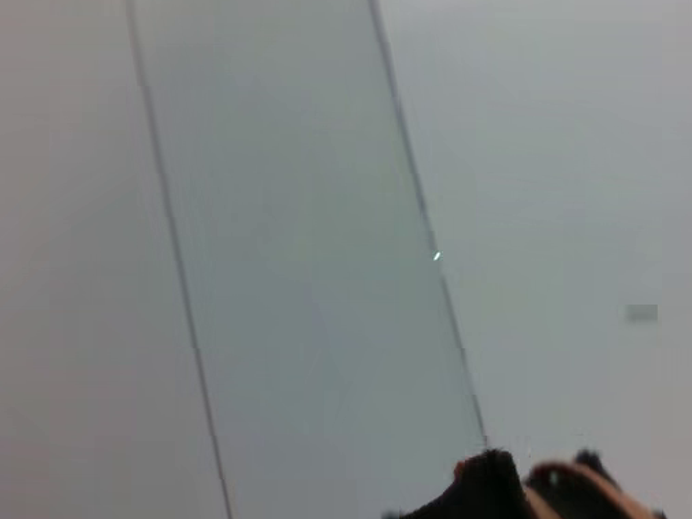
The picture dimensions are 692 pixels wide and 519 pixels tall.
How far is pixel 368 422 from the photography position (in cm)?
78.5

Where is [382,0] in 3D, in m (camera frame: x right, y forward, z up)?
(0.043, 1.004, 0.313)

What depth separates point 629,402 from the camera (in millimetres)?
876

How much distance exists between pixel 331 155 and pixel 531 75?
24.9 centimetres

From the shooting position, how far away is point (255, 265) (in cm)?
70.7

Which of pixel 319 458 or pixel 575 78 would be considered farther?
pixel 575 78

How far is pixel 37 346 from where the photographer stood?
50.4 cm

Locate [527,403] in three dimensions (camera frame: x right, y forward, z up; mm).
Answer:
(195, 921, -156)

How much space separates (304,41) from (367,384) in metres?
0.357

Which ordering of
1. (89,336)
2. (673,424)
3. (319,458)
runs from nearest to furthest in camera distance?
1. (89,336)
2. (319,458)
3. (673,424)

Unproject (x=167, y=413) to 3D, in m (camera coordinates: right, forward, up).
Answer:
(-0.125, 0.581, -0.108)

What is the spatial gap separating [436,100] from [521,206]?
160 mm

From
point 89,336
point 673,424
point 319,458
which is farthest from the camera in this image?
point 673,424

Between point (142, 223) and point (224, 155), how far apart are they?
0.130 m

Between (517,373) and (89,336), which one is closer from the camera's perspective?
(89,336)

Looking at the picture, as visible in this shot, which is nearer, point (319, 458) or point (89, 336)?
point (89, 336)

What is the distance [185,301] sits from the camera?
0.623 meters

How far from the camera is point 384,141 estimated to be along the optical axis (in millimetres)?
943

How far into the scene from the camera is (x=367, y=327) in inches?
32.36

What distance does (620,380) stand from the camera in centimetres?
88.0

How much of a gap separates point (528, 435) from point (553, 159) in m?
0.300

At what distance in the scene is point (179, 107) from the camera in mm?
673

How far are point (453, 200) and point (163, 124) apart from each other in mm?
409
